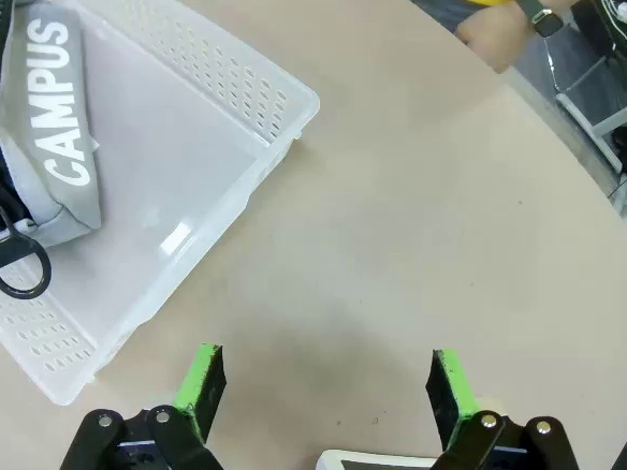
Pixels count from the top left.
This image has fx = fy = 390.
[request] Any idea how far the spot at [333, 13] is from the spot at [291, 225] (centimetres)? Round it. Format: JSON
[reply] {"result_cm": 19}
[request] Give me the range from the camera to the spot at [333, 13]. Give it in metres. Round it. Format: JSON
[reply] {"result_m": 0.30}
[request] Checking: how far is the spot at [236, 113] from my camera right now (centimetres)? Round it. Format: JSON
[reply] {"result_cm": 26}
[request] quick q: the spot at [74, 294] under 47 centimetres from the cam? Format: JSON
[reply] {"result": true}
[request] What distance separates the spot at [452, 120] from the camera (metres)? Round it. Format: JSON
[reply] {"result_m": 0.30}
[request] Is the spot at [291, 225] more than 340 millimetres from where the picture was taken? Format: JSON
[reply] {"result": false}
